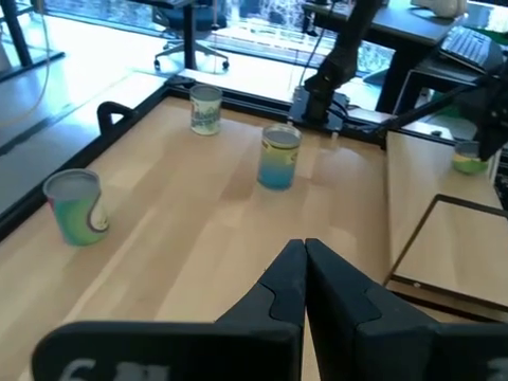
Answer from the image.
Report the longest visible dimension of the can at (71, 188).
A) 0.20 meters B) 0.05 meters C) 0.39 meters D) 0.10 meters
D
